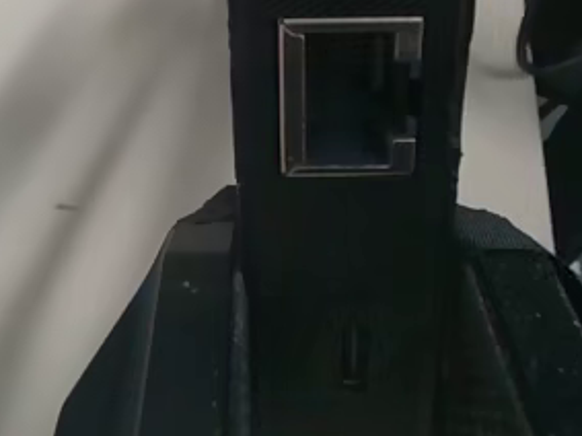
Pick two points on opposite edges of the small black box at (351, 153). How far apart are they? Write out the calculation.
Real size ≈ 2.1 cm
Edge pixels: (235, 153), (459, 153)
Apparent size = 459 − 235 = 224 px
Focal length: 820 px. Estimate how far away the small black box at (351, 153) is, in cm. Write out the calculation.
Distance = focal length × real size / apparent size = 820 × 2.1 / 224 = 7.7 cm
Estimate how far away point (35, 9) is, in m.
0.282
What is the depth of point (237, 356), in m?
0.070
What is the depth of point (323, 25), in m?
0.074
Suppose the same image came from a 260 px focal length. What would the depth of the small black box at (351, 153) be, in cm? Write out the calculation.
Distance = focal length × real size / apparent size = 260 × 2.1 / 224 = 2.4 cm
